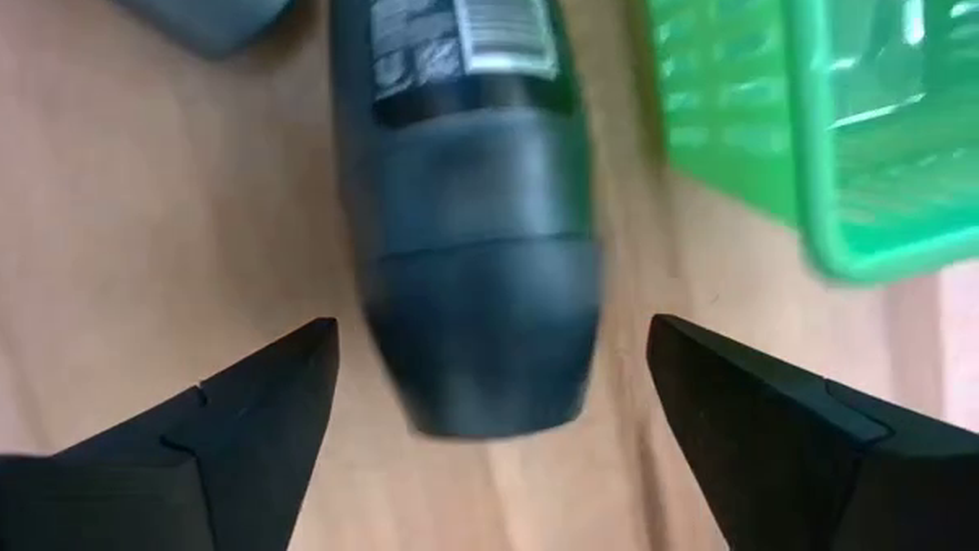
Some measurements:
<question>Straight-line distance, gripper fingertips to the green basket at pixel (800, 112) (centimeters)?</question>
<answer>about 6.6 cm</answer>
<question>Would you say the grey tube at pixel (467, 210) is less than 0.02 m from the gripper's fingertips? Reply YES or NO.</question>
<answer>NO</answer>
